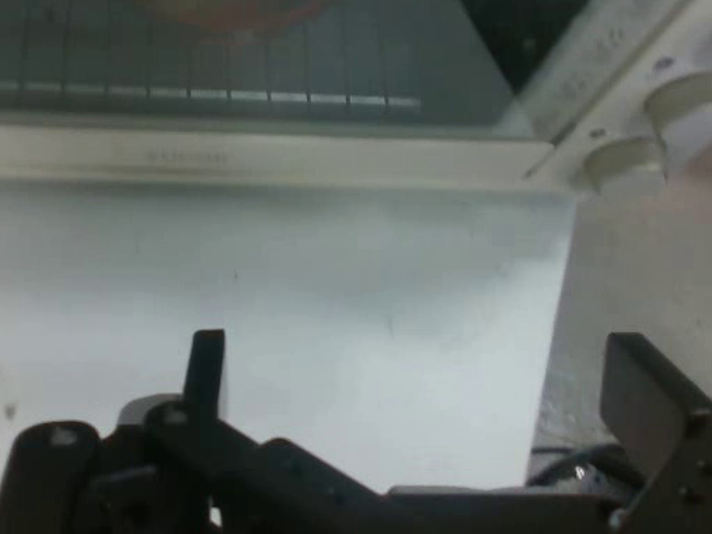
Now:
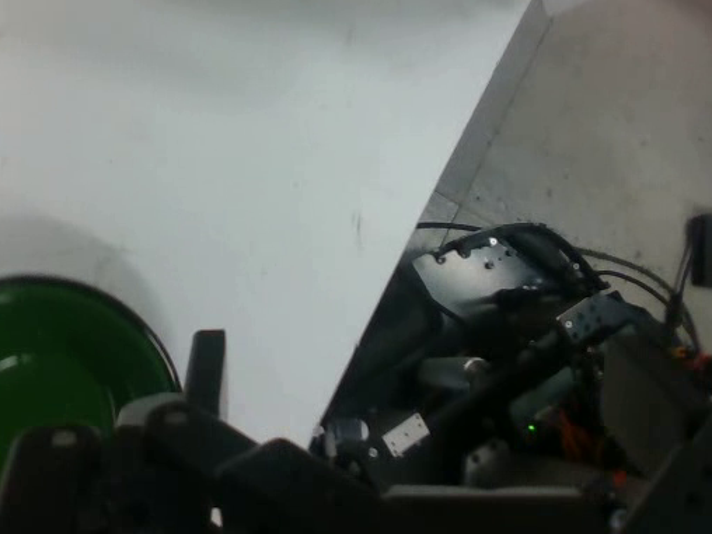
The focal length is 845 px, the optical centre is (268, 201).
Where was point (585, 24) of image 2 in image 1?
[603, 212]
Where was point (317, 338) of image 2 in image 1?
out of view
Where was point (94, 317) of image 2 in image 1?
out of view
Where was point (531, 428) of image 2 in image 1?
out of view
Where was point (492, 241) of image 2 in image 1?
[578, 472]
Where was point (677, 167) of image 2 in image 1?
out of view
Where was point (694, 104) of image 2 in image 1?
out of view
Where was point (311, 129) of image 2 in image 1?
[371, 438]
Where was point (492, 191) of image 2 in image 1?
[558, 404]
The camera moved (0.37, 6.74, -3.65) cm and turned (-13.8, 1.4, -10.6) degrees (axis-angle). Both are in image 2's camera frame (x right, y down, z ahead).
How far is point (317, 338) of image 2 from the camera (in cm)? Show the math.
Match in image 1: out of view, so can't triangulate
Estimated depth ≈ 50.2 cm
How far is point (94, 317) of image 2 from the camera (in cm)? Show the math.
Match in image 1: out of view, so can't triangulate
Estimated depth ≈ 44.5 cm
